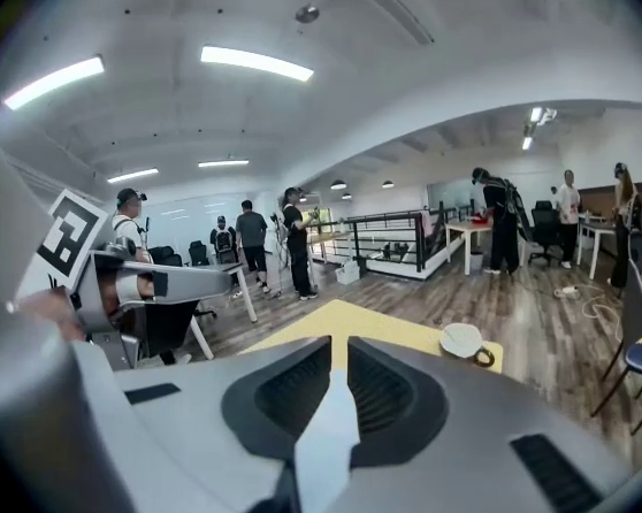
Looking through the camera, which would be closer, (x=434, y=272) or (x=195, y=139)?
(x=434, y=272)

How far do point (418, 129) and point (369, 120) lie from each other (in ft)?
3.028

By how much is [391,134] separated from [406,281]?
2280 mm

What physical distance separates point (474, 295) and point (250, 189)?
612.1 cm

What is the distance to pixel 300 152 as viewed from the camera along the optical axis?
412.9 centimetres

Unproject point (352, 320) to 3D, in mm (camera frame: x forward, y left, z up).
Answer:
(594, -110, -229)

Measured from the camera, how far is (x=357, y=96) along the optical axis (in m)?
2.380

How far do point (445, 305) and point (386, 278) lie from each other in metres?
1.148

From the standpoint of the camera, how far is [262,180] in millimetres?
5376

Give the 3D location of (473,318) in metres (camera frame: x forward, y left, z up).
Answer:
(1.291, -1.478, -0.626)

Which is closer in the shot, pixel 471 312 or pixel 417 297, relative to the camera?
pixel 471 312

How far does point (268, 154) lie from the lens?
5239 mm

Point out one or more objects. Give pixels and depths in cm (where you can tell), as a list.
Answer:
- folder [322,444]
- cup [465,342]: 29.2 cm

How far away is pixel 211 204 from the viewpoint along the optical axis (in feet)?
15.749

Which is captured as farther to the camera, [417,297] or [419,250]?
[419,250]

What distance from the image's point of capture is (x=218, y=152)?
4328 mm

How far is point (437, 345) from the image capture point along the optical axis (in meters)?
0.376

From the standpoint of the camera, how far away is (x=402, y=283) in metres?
2.414
